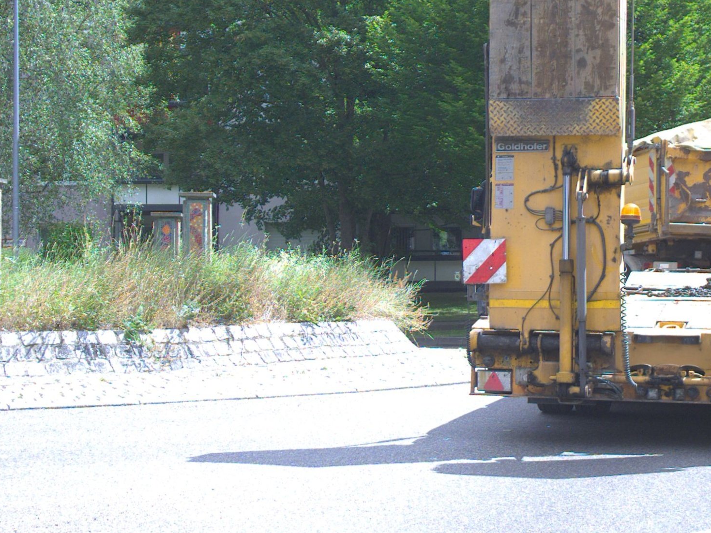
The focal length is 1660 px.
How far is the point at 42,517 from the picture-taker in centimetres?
824

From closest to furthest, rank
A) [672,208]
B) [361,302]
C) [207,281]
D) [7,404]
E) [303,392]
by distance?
[7,404]
[303,392]
[207,281]
[361,302]
[672,208]

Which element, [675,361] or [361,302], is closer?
[675,361]

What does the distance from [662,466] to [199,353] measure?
6387 mm

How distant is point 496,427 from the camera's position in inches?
454

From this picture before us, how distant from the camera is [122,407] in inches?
494

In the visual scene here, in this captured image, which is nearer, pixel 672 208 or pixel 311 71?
pixel 672 208

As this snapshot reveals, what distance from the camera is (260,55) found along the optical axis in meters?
35.0

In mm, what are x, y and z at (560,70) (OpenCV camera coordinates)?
(1254, -1196, 10162)

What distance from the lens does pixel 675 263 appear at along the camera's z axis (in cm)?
1966

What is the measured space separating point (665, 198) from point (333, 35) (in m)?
15.0

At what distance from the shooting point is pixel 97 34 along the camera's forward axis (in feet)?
142

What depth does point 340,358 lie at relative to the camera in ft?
54.2

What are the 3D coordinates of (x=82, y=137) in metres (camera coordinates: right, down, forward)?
(-6.17, -2.89, 37.36)

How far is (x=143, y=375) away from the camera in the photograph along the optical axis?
47.7 feet

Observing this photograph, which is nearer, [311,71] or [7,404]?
[7,404]

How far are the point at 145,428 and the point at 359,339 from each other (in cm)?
602

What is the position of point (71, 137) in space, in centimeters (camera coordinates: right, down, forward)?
(-666, -301, 3885)

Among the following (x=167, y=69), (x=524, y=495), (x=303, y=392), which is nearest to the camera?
(x=524, y=495)

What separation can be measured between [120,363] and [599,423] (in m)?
4.72

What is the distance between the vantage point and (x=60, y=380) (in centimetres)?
1415

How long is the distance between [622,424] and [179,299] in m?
5.16

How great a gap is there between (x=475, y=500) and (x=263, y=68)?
1054 inches
